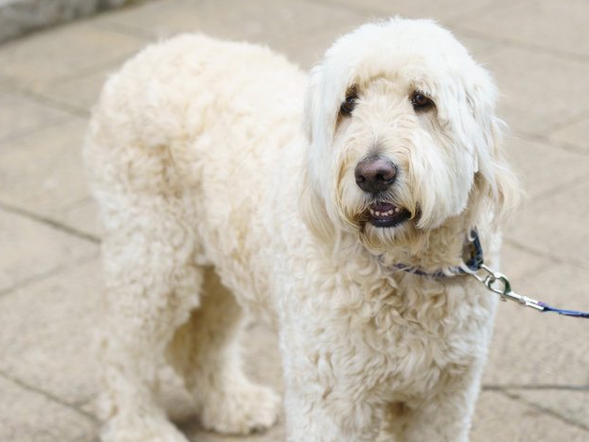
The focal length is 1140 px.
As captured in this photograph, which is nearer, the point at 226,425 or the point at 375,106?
the point at 375,106

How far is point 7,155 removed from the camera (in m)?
7.18

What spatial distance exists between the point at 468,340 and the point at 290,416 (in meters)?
0.63

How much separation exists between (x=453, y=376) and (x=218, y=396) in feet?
4.54

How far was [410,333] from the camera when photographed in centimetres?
344

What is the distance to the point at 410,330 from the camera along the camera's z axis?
344 centimetres

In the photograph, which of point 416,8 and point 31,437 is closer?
point 31,437

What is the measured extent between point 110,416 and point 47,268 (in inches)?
61.2

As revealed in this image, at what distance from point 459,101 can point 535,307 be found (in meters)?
0.79

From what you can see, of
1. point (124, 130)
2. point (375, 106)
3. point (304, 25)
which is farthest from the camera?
point (304, 25)

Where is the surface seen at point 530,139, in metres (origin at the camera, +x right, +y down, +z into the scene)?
(1.46, -0.51, 7.01)

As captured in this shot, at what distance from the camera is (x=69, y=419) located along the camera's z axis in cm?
475

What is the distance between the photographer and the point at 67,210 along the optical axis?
6501 millimetres

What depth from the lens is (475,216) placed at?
3.34 metres

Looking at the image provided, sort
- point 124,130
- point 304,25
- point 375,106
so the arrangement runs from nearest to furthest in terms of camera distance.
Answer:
point 375,106 → point 124,130 → point 304,25

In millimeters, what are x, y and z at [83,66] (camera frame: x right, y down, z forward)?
(-1565, -1151, 8439)

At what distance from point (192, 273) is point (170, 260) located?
11 cm

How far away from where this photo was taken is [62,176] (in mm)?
6888

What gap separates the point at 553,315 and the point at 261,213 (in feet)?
6.65

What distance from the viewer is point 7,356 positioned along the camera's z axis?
17.0 feet

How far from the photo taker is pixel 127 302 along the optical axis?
4.37 m

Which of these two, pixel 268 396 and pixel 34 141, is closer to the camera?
pixel 268 396

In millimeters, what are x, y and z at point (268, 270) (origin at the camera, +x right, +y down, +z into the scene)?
(-88, 165, 3807)
